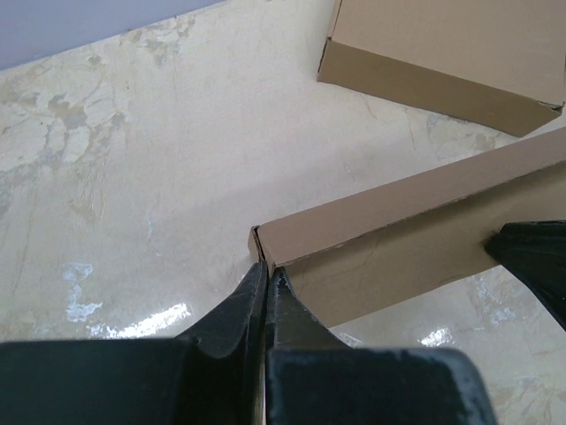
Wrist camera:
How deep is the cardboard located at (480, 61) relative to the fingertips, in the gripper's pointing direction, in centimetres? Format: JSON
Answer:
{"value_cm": 28.0}
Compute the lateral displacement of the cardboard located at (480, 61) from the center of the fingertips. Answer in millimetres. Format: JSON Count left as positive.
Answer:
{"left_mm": -213}
